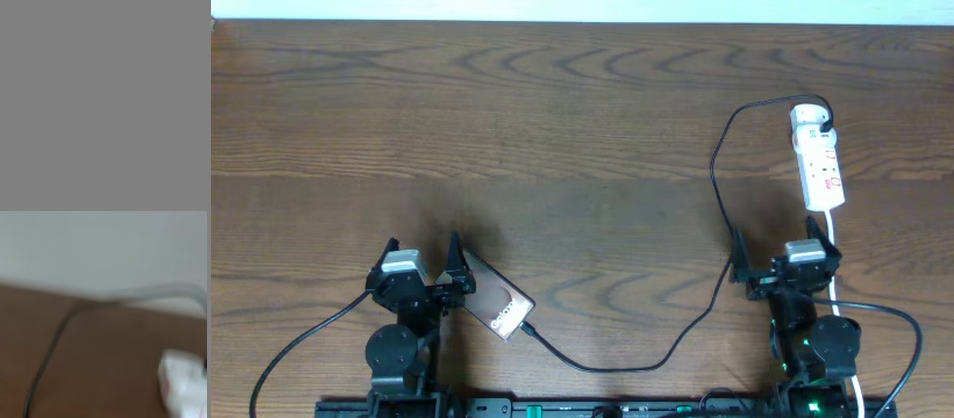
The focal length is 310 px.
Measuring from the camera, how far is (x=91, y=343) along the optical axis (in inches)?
18.58

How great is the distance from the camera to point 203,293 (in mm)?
618

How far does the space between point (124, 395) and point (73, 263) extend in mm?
298

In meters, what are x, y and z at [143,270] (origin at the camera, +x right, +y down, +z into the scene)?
(0.074, -0.083, 0.597)

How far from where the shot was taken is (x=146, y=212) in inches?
21.65

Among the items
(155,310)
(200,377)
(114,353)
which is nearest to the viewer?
(200,377)

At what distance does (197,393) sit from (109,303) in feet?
1.01

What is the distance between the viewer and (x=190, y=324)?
1.916ft

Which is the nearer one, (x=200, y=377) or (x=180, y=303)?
(x=200, y=377)

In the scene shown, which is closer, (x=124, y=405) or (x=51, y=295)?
(x=124, y=405)

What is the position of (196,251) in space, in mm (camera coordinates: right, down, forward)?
(164, -114, 582)

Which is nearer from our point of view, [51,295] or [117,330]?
[117,330]

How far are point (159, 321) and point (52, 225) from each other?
0.26m

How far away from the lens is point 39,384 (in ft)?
1.22

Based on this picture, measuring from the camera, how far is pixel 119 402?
1.217 feet

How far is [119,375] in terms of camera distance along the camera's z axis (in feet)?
1.36

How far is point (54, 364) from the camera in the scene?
0.41 m

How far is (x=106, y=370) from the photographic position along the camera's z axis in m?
0.42

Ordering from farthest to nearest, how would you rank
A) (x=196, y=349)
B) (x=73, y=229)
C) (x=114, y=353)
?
(x=73, y=229)
(x=196, y=349)
(x=114, y=353)

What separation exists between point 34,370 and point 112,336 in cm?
15.4

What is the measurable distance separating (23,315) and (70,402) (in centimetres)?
21.3

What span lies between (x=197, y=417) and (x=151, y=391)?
0.07 meters

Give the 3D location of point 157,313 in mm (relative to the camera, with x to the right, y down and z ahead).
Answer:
(100, -3, 607)
